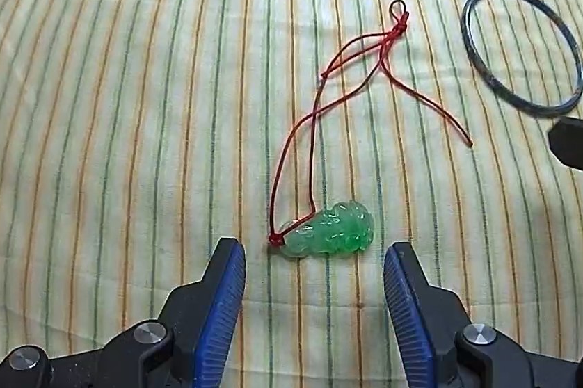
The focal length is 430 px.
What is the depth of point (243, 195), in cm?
13.8
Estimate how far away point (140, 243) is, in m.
0.127
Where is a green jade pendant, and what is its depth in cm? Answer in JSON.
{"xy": [343, 227], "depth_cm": 13.5}
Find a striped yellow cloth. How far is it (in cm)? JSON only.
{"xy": [3, 154], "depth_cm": 13.1}
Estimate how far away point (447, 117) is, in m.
0.158
